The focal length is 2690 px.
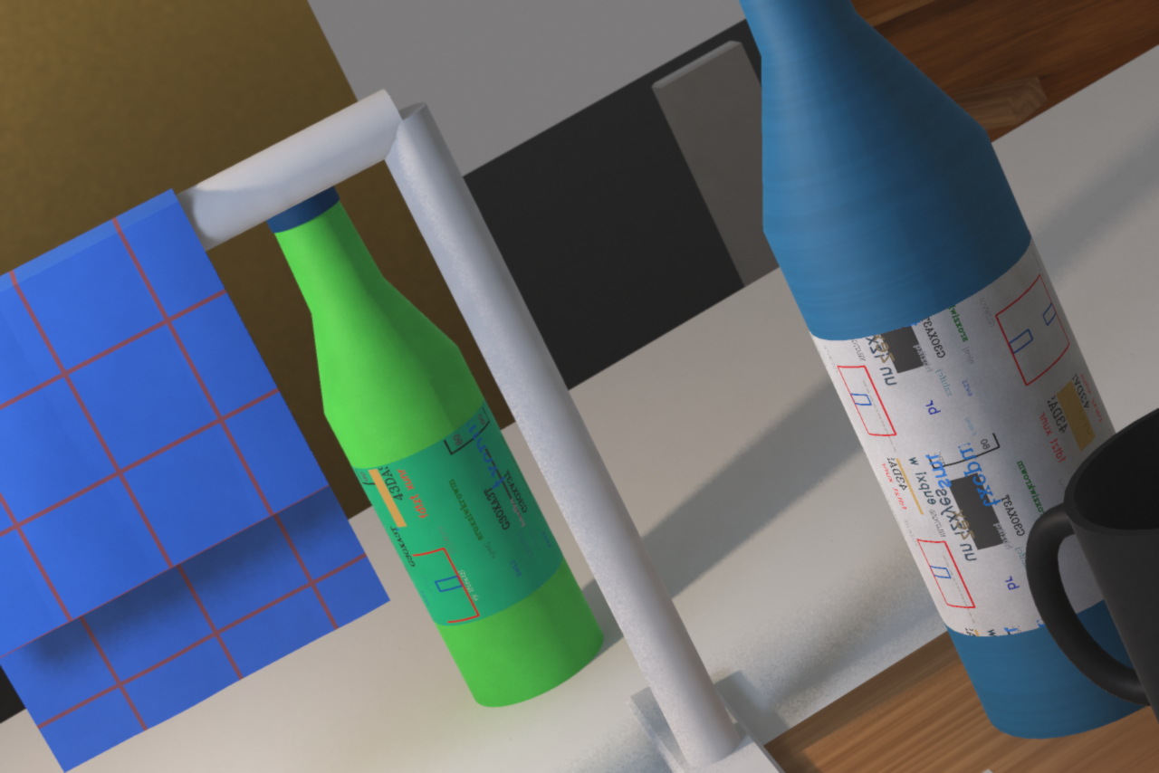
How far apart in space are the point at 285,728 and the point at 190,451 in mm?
345

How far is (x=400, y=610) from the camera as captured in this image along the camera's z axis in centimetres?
125.6

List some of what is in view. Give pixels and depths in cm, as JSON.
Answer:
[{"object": "bottle", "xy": [436, 469], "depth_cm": 106.3}]

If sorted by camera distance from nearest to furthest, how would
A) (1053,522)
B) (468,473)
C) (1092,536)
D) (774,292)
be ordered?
(1092,536) → (1053,522) → (468,473) → (774,292)

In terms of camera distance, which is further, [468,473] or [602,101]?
[602,101]

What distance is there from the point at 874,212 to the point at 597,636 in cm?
34.7

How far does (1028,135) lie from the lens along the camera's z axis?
4.913ft

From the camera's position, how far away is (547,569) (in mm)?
1090

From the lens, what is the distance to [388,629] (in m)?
1.240

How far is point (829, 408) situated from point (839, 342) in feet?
1.344

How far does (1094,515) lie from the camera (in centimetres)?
78.2

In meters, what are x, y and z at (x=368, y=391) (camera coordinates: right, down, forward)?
(-0.083, 0.002, 1.055)

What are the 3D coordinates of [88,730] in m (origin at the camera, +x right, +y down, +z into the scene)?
(-0.166, 0.117, 0.911)

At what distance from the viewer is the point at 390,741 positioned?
111.9cm

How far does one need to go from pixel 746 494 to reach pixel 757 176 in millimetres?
2590

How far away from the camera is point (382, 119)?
0.862 meters

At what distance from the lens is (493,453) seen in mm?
1077

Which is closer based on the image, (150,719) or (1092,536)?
(1092,536)
